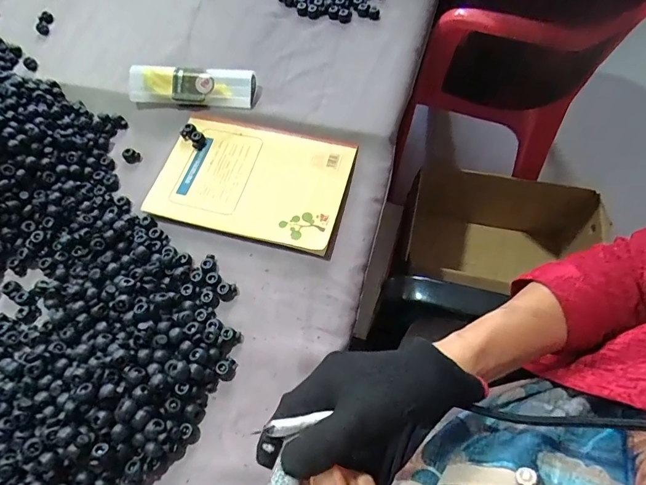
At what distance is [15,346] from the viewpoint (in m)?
0.401

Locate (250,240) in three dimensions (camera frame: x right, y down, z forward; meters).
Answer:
(-0.076, -0.002, 0.446)

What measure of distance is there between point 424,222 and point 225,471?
0.783m

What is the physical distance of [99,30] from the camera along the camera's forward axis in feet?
2.034

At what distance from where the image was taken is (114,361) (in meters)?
0.358

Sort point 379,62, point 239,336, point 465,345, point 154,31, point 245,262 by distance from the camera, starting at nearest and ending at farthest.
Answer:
point 465,345 < point 239,336 < point 245,262 < point 379,62 < point 154,31

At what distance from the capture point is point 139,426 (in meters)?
0.339

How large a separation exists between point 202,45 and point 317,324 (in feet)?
1.363

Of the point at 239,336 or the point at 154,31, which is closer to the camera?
the point at 239,336

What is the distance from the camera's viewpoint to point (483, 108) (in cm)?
78.0

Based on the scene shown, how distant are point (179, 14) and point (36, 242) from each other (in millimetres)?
381

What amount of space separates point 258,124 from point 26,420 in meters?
0.369

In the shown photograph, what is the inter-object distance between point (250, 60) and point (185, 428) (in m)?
0.441

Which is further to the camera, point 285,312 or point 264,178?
point 264,178

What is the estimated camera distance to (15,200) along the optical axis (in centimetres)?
45.6

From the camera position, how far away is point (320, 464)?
0.802ft

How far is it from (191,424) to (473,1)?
78.0 cm

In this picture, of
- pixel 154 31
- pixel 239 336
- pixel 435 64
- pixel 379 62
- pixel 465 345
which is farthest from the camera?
pixel 435 64

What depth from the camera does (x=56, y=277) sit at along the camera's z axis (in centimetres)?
42.8

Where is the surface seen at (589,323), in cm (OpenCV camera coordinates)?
(20.7, 6.3, 33.0)

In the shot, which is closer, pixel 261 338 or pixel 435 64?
pixel 261 338

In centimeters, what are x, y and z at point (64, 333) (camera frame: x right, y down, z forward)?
(-23.6, 8.3, 38.9)

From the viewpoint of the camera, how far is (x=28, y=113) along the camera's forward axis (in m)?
0.499
